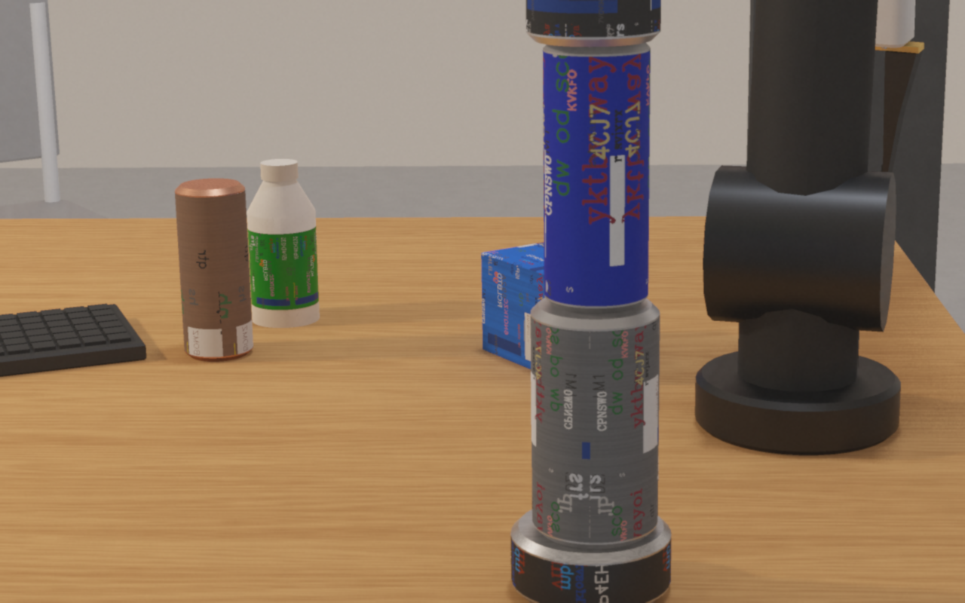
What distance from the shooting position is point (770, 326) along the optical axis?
3.800 ft

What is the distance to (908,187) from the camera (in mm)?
2769

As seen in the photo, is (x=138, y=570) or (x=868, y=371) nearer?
(x=138, y=570)

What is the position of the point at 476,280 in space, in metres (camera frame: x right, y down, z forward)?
(-0.005, -0.019, 1.598)

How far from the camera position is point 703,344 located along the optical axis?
139.4 cm

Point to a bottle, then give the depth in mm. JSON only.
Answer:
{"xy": [283, 249], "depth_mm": 1440}

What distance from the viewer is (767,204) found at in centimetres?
113.9

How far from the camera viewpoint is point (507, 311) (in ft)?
4.426

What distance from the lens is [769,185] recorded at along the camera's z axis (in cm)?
114.8

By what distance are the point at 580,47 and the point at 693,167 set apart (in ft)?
16.861

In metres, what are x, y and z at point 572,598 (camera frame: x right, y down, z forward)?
(0.046, 0.152, 0.914)

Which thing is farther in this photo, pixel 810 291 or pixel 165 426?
pixel 165 426

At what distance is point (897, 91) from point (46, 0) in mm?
2039

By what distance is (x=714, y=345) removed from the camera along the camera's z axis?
4.559 ft

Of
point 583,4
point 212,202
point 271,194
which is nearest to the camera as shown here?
point 583,4

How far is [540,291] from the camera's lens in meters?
1.307

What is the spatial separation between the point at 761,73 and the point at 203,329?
0.472m

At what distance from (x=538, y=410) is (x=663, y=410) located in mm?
342
